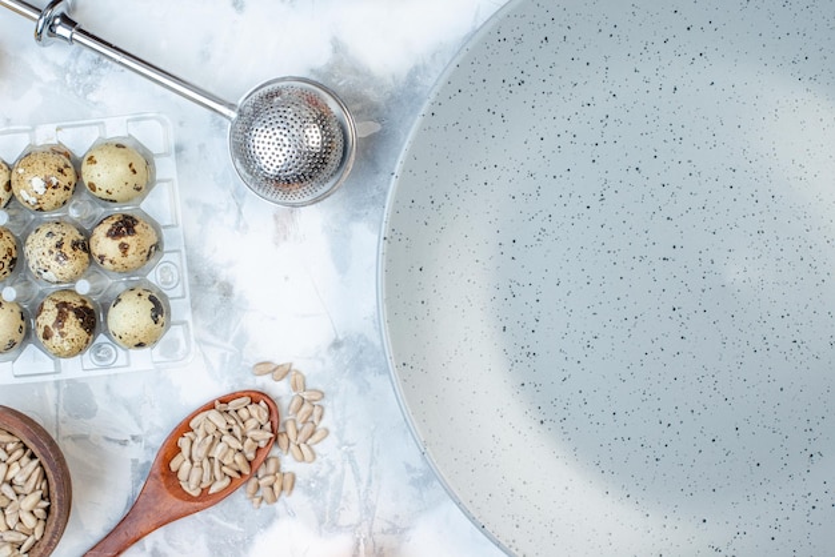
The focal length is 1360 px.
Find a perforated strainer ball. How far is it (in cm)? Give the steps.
Location: (292, 141)
Edge pixels: (263, 84), (322, 197)
Size in the image = √((322 − 263)² + (197 − 84)²) = 127 px
Physical size ≈ 4.9 cm
Depth = focal length × physical size / size in the image = 1360 × 4.9 / 127 = 52.5 cm
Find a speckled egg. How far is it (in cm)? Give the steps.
Location: (66, 323)
Edge pixels: (62, 357), (70, 291)
Size in the image = √((70 − 62)² + (357 − 291)²) = 66 px
Physical size ≈ 2.6 cm
Depth = focal length × physical size / size in the image = 1360 × 2.6 / 66 = 53.6 cm
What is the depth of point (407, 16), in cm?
53.5
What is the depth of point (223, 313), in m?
0.545
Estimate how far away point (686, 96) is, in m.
0.524
